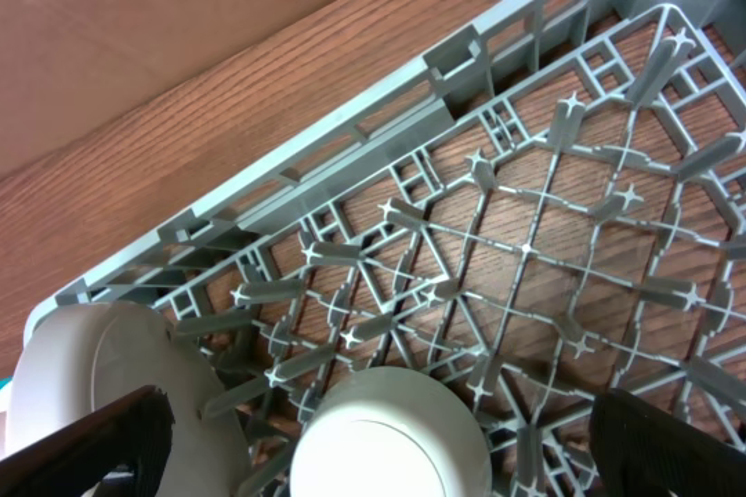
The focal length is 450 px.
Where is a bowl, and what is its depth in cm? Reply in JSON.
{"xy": [384, 435], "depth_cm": 23.1}
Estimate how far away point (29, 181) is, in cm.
45.3
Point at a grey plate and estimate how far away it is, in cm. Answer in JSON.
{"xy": [107, 387], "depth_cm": 20.5}
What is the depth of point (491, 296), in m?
0.310
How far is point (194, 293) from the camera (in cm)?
36.4
